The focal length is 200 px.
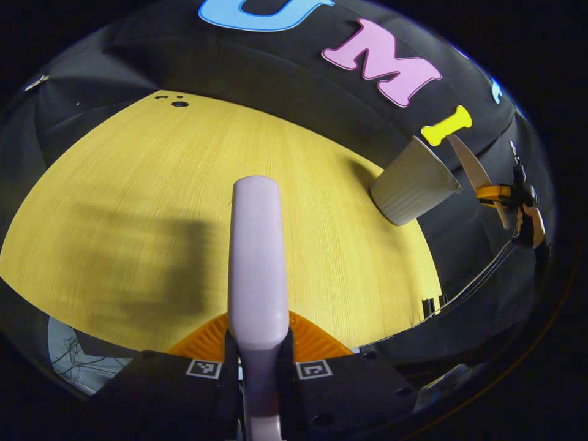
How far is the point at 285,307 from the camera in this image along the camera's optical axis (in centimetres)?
10.4

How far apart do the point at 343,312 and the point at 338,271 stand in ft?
0.276

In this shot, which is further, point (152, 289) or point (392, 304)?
point (392, 304)

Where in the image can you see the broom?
[470,165]

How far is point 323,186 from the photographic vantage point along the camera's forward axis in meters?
0.474

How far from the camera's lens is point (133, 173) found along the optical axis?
231 millimetres

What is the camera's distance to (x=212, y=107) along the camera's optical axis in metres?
0.476

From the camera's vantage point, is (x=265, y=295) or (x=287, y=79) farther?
(x=287, y=79)

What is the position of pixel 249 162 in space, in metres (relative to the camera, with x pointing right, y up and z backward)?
(-0.090, 0.141, -0.389)

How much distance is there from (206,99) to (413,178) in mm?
697

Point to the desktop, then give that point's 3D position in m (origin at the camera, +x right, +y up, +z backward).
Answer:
(122, 203), at (-0.239, 0.031, -0.198)

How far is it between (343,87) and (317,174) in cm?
36.1

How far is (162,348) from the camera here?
0.130 metres

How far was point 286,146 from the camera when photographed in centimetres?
51.1

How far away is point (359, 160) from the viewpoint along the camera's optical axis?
2.509 feet

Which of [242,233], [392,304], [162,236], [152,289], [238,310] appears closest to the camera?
[238,310]

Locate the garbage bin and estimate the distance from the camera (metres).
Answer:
[411,187], 0.462 metres

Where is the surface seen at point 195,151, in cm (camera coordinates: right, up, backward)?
(-18.8, 15.9, -33.1)

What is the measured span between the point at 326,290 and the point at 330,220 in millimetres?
167

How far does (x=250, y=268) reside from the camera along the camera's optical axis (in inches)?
4.22
